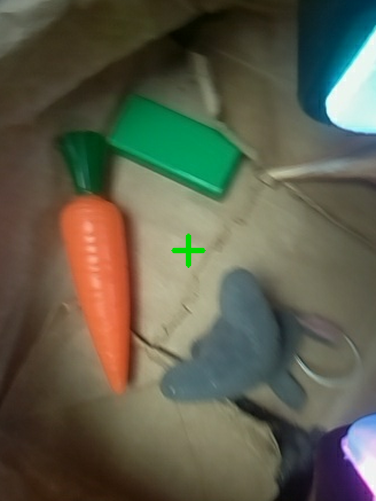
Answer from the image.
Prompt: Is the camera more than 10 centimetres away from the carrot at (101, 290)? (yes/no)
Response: yes

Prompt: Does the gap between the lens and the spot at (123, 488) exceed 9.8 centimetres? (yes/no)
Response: yes

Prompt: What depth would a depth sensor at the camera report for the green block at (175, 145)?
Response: 19.3 centimetres

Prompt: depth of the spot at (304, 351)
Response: 19.2 centimetres

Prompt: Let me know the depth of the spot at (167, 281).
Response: 20.2 centimetres

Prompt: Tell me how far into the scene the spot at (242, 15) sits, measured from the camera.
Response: 19.1 centimetres

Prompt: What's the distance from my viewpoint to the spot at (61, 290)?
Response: 20.6 centimetres

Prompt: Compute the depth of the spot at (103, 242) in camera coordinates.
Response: 18.4 centimetres

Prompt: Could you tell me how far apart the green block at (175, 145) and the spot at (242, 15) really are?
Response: 7.2 centimetres

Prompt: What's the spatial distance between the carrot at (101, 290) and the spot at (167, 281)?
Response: 3.7 centimetres

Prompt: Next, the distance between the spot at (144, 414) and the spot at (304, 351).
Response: 9.2 centimetres

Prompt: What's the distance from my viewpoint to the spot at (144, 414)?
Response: 19.8 centimetres

